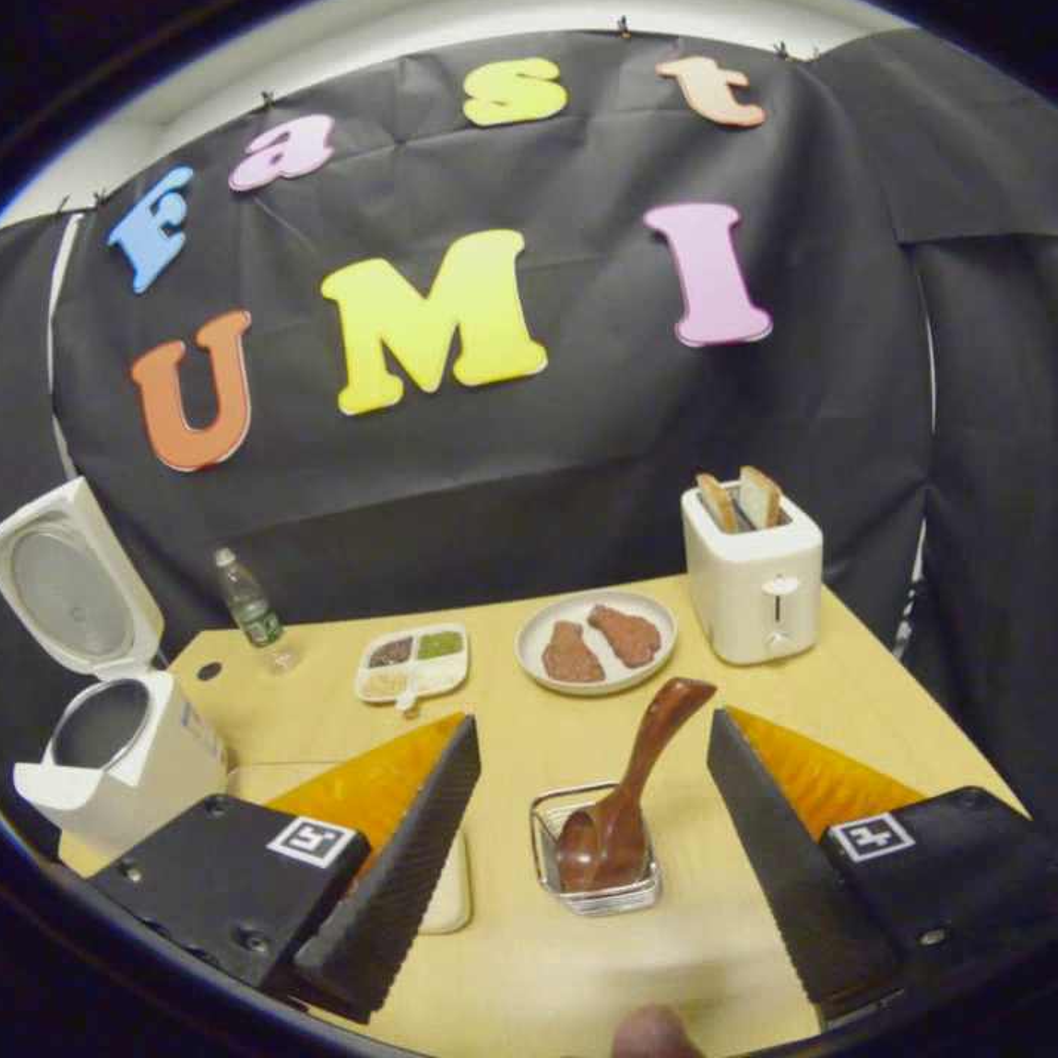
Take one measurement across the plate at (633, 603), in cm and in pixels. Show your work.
True size ≈ 20.8 cm
Edge pixels: (518, 653), (677, 633)
Apparent size = √((677 − 518)² + (653 − 633)²) = 160 px
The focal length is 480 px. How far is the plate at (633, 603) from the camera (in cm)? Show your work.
Depth = focal length × true size ÷ apparent size = 480 × 20.8 ÷ 160 = 62.4 cm
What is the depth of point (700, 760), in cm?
40.5
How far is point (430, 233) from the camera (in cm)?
64.4
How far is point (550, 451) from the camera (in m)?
0.776
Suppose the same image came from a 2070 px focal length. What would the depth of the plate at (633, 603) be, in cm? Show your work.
Depth = focal length × true size ÷ apparent size = 2070 × 20.8 ÷ 160 = 269.1 cm
